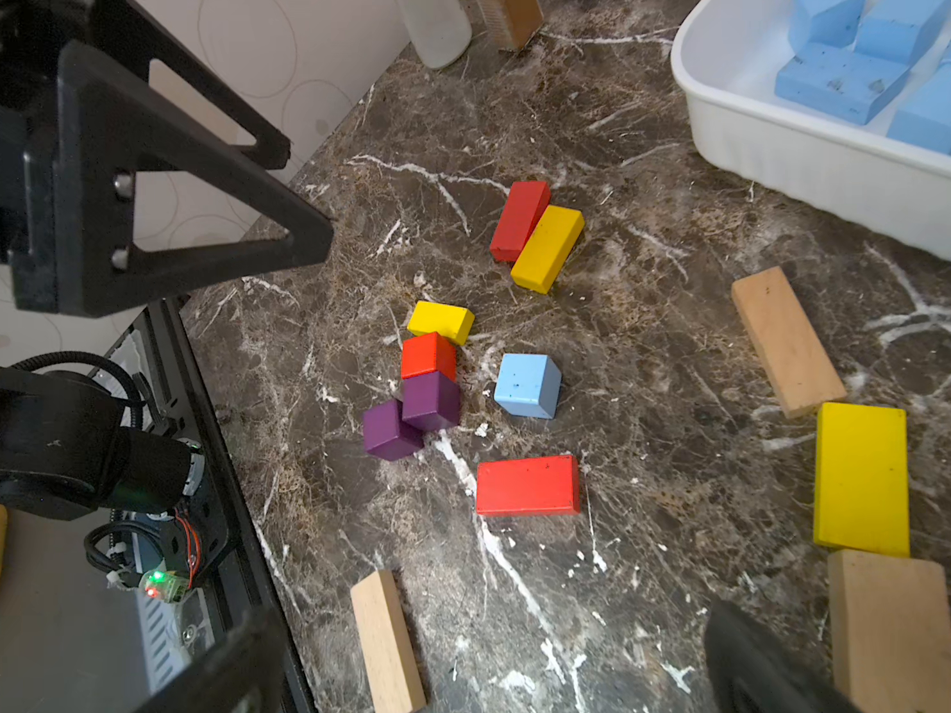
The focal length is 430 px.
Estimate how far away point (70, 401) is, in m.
0.306
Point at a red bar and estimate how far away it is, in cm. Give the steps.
Position in the image: (522, 487)
Opposite edges: (478, 487), (579, 484)
Apparent size = √((579 - 478)² + (487 - 484)²) = 101 px
Actual size ≈ 6.2 cm
Distance = focal length · actual size / apparent size = 430 · 6.2 / 101 = 26.4 cm
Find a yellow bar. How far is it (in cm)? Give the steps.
Position in the image: (535, 270)
Opposite edges: (526, 287), (570, 209)
Apparent size = √((570 - 526)² + (287 - 209)²) = 90 px
Actual size ≈ 6.4 cm
Distance = focal length · actual size / apparent size = 430 · 6.4 / 90 = 30.6 cm
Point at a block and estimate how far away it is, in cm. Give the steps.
Position in the image: (805, 380)
Opposite edges: (757, 273), (817, 407)
Apparent size = √((817 - 757)² + (407 - 273)²) = 147 px
Actual size ≈ 7.4 cm
Distance = focal length · actual size / apparent size = 430 · 7.4 / 147 = 21.6 cm
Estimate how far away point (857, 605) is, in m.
0.163
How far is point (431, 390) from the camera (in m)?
0.289
